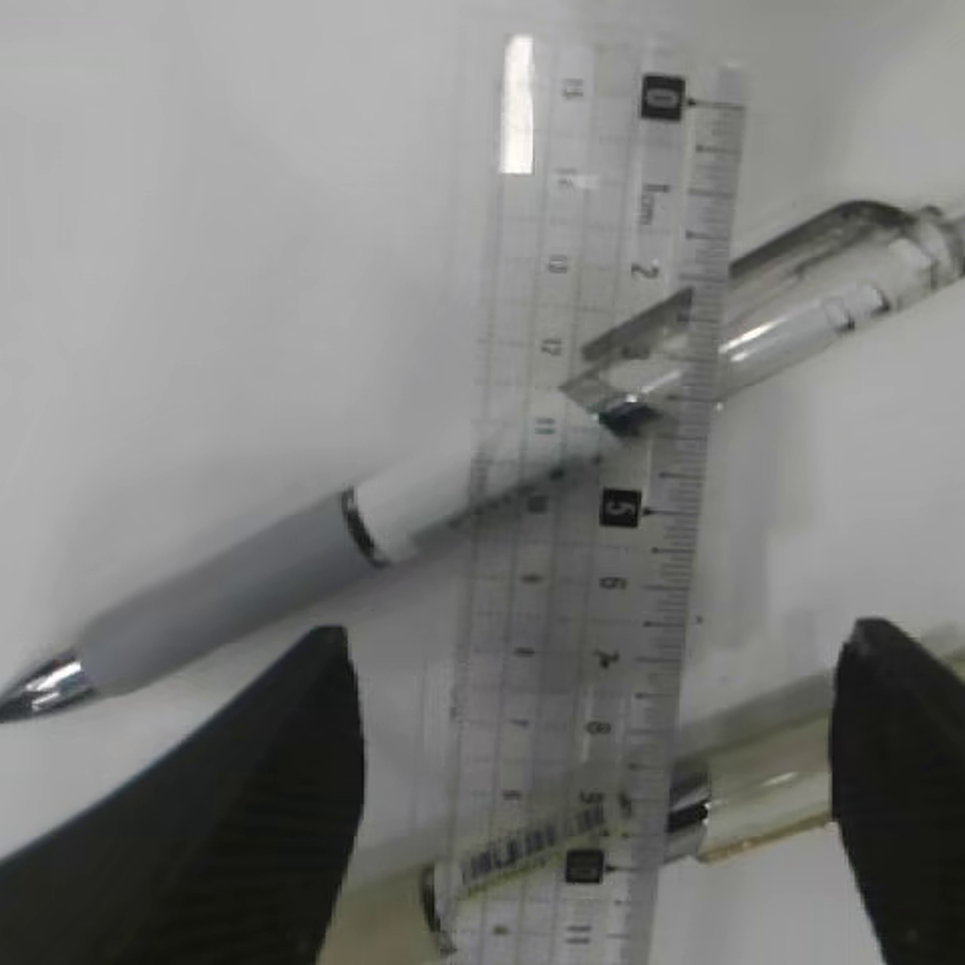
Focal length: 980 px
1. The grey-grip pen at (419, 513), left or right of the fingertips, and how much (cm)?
left: 2.2 cm
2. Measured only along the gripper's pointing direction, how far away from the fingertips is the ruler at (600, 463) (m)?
0.015 m
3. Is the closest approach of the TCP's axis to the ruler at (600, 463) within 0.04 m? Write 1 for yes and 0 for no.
1
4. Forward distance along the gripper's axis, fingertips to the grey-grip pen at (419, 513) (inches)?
0.5 in
